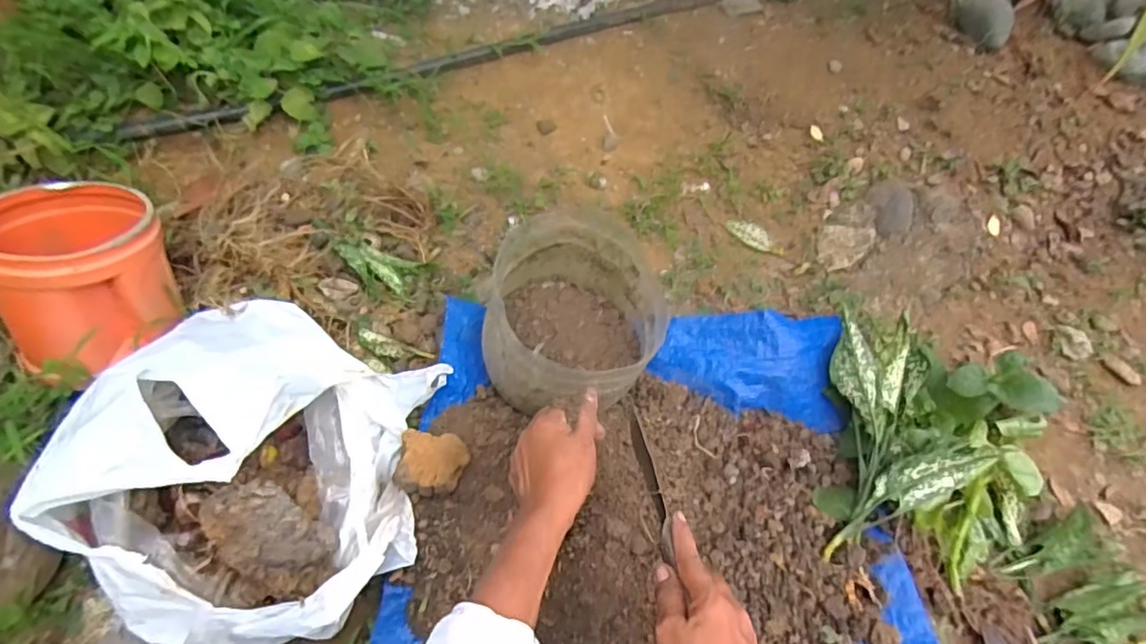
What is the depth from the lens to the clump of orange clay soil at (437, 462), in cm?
62.1
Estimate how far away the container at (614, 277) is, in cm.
64.5
